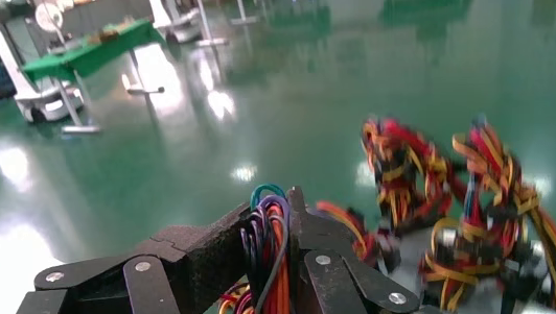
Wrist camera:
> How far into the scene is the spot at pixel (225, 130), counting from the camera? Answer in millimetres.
3220 mm
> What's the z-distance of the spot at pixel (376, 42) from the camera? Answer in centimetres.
401.6 cm
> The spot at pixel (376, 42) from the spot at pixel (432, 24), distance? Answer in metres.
0.518 m
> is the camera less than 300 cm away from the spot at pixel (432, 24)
Nope
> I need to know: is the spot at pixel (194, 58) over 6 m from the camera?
Nope
